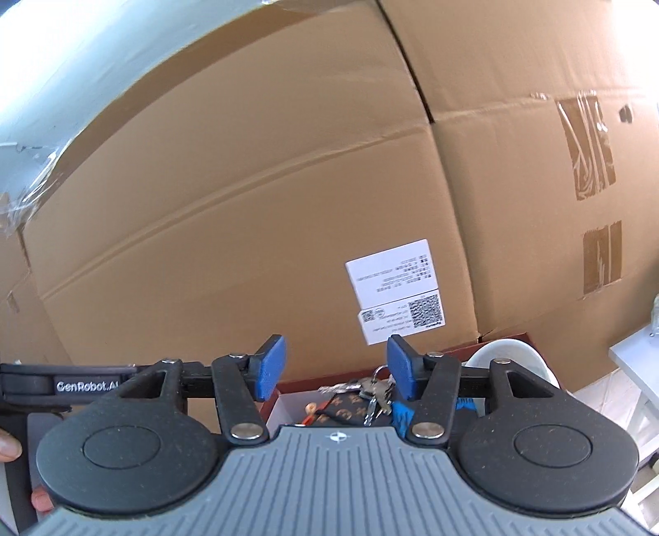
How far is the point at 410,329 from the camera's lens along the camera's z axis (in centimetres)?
28.7

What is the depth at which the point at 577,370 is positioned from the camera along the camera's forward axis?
284mm

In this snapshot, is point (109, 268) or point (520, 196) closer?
point (520, 196)

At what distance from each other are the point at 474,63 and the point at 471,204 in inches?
4.98

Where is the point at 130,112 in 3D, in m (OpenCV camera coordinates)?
(-0.227, -0.166, 0.253)

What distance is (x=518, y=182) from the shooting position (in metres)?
0.228

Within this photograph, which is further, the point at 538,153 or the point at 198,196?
the point at 198,196

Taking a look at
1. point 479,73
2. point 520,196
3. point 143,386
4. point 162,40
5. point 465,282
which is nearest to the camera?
point 143,386

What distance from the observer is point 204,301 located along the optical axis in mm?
308

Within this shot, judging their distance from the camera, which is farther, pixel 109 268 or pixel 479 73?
pixel 109 268

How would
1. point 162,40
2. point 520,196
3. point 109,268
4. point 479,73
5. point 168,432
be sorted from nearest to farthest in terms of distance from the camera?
point 168,432, point 479,73, point 520,196, point 109,268, point 162,40

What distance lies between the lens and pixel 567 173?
217 mm

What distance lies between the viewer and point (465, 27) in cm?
19.0

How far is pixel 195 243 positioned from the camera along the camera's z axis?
28.7cm

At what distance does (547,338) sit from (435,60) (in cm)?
30.4

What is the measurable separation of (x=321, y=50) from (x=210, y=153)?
0.137 metres

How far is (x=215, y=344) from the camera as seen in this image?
12.82 inches

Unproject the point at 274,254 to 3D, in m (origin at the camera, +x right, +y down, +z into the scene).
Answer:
(-0.056, -0.008, 0.279)

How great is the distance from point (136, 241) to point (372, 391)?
0.304m

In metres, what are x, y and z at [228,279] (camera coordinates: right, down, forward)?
(-0.107, 0.017, 0.295)

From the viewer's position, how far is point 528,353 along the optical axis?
198 millimetres

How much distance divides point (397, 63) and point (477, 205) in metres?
0.139

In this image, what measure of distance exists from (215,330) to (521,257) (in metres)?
0.326
